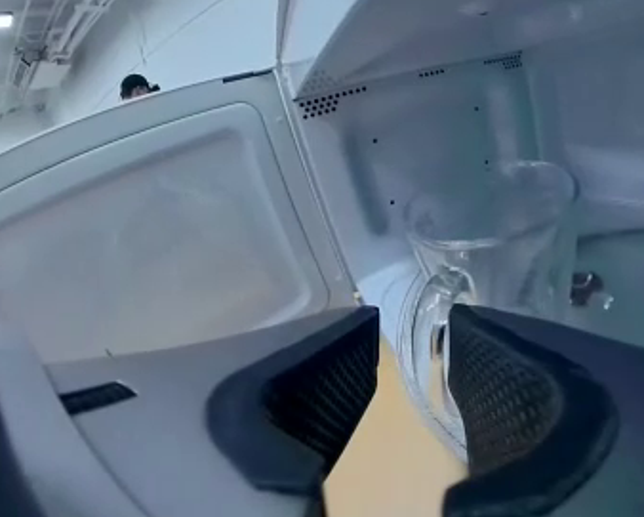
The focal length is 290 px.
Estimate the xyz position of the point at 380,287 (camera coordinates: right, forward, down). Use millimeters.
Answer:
(52, 269, 27)

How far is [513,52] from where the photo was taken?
0.655 feet

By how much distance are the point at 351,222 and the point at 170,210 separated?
0.488ft

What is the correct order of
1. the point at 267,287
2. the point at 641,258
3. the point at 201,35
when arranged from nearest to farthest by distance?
the point at 641,258 < the point at 267,287 < the point at 201,35

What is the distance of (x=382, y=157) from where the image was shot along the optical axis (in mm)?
261

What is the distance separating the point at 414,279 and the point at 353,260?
6.1 centimetres

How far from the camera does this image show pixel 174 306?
0.240m

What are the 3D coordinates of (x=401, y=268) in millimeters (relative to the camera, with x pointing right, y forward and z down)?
(74, 277, 11)

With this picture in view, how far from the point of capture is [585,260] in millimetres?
166

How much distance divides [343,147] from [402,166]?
71 millimetres

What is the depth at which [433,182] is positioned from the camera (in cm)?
28.3

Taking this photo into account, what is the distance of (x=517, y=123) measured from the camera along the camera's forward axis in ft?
0.809

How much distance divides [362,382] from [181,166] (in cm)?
18.7

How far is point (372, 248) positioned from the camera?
28.2cm

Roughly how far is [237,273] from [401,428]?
169 mm

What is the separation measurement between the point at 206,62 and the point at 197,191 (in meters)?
2.700

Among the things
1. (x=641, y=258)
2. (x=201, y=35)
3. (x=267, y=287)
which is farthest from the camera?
(x=201, y=35)

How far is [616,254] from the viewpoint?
0.501 feet

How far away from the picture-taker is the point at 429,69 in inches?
8.16

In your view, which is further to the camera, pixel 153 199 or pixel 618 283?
pixel 153 199

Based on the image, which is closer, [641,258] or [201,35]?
[641,258]

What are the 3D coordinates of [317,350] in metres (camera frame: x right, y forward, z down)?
(-0.002, 0.087, 0.026)

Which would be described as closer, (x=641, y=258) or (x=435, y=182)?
(x=641, y=258)
